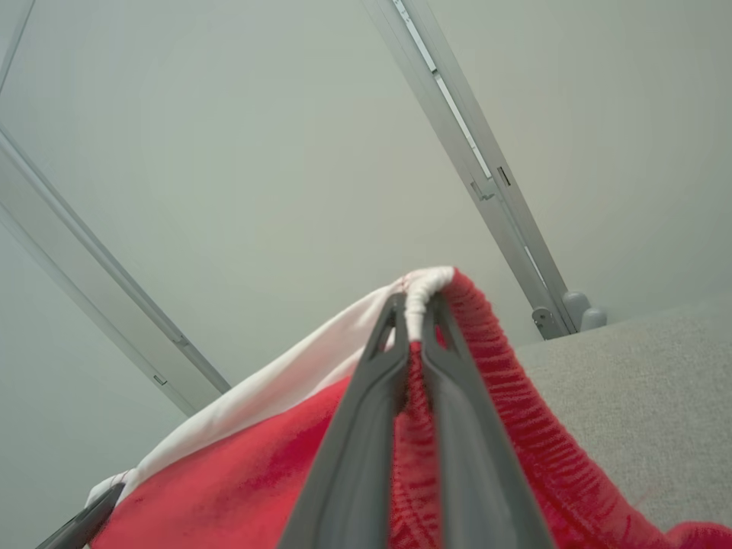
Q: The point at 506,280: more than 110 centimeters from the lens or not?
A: no
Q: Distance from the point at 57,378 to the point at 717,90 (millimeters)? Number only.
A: 1396
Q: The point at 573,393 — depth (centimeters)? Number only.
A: 30.2
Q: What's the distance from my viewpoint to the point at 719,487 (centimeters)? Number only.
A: 18.3
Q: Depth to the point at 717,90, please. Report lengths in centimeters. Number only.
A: 42.4
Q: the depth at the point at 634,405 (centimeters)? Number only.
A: 25.7
